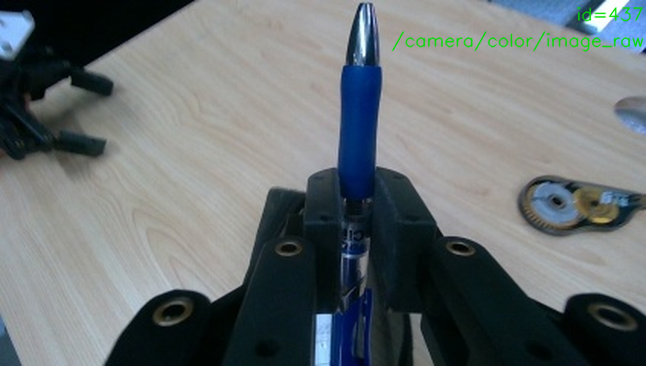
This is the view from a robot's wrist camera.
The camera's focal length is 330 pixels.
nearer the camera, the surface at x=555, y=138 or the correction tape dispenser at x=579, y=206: correction tape dispenser at x=579, y=206
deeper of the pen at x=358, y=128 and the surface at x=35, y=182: surface at x=35, y=182
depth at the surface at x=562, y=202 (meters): 0.258
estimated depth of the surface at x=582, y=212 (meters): 0.253
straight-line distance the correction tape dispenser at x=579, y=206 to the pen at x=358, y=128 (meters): 0.248
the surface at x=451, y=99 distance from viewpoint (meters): 0.343
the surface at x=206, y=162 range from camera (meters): 0.334
